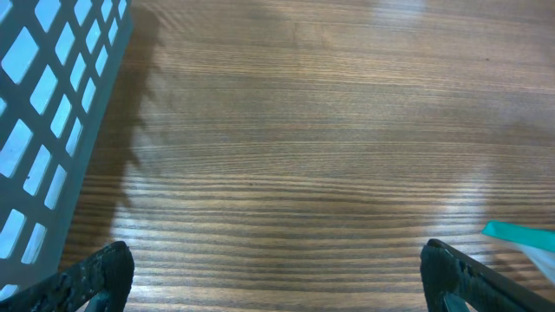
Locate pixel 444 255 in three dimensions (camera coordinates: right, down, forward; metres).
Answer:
(0.049, 0.029, 0.083)

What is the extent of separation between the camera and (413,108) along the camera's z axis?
31.2 cm

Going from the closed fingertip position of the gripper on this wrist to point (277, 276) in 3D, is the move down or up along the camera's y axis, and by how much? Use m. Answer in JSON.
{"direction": "down", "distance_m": 0.055}

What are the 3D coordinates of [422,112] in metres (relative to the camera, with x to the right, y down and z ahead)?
(0.160, -0.050, 0.312)

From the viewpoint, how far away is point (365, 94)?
313 mm

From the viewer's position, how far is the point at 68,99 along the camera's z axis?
0.582 ft

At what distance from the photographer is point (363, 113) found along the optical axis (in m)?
0.299

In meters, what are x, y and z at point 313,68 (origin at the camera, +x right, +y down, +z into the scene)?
(0.039, -0.101, 0.323)

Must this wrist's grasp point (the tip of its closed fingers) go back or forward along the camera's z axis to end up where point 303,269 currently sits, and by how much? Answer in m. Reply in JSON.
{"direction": "forward", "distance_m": 0.117}

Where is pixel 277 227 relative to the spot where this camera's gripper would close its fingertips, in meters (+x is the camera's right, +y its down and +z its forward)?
(0.000, 0.023, 0.130)

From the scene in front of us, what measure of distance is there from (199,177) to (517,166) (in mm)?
320

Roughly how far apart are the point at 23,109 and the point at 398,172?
0.275 metres

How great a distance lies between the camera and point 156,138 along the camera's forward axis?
0.823 ft

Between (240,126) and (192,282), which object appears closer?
(192,282)

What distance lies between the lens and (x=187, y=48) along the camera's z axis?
1.025 ft

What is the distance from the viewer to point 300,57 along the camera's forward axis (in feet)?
1.080

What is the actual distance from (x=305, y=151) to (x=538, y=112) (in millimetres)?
302

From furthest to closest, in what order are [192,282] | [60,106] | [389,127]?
[389,127], [192,282], [60,106]

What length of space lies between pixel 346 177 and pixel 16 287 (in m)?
0.233

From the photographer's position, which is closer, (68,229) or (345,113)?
(68,229)

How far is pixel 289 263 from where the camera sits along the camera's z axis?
21.3 cm

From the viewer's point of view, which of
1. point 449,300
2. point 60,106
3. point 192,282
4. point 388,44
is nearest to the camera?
point 449,300

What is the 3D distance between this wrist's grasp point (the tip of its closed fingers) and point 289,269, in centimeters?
12.7

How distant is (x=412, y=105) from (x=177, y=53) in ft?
0.876

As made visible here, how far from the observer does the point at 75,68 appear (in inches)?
7.20

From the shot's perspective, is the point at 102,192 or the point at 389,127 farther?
the point at 389,127

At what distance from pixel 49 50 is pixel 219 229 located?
15.5 cm
